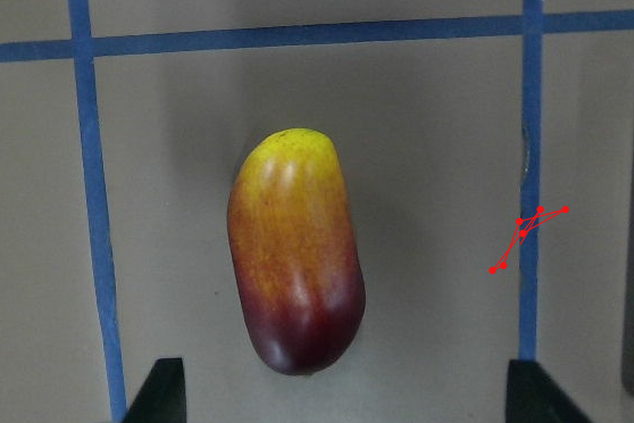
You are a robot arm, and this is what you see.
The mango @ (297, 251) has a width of 6 cm.
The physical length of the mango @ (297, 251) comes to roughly 12 cm.
